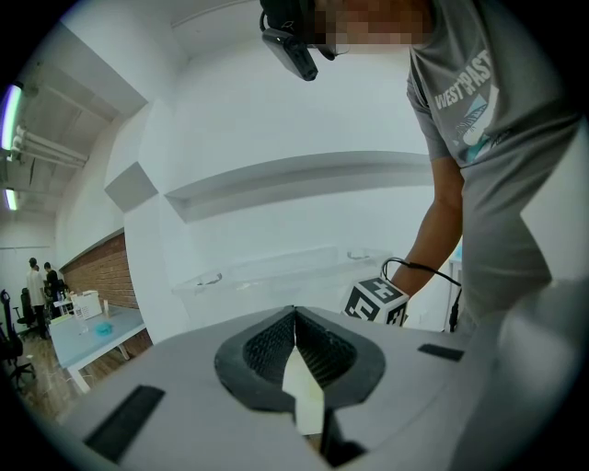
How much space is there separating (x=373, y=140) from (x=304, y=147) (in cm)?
35.4

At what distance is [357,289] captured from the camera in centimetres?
18.0

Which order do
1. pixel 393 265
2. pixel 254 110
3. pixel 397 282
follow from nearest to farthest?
pixel 397 282
pixel 254 110
pixel 393 265

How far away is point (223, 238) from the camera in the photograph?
72.0cm

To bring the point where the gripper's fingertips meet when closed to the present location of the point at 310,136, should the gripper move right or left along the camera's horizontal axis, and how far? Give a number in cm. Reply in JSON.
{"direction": "right", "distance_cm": 6.1}

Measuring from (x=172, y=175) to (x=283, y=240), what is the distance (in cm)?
69.5

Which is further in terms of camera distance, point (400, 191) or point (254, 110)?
point (400, 191)

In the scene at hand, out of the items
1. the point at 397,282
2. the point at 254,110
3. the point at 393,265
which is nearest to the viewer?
the point at 397,282

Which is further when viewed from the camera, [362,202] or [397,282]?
[362,202]

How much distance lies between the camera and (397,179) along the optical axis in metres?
0.733

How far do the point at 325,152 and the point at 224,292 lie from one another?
25.08 inches

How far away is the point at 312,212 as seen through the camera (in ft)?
2.382

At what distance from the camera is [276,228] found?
726mm

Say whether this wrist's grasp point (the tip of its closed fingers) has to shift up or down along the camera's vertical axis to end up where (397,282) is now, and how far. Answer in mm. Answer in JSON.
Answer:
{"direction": "down", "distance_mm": 33}

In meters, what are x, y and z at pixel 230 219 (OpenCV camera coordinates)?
(-0.351, -0.091, 0.715)

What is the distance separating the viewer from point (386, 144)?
0.554 metres

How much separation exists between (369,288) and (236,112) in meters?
0.891

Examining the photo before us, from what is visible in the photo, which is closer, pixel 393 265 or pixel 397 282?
pixel 397 282

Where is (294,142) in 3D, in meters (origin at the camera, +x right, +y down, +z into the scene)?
(-0.004, -0.411, 0.539)

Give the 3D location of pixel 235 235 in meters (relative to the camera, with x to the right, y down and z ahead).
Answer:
(-0.326, 0.000, 0.721)

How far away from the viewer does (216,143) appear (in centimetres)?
54.1

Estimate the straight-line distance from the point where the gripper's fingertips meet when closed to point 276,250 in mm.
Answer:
633

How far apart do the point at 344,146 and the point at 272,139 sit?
32.3 cm

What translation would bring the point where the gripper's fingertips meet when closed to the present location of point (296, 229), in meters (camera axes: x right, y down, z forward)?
(0.002, -0.088, 0.619)

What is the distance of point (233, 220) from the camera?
716mm

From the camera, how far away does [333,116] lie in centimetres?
53.2

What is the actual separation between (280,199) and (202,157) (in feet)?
1.466
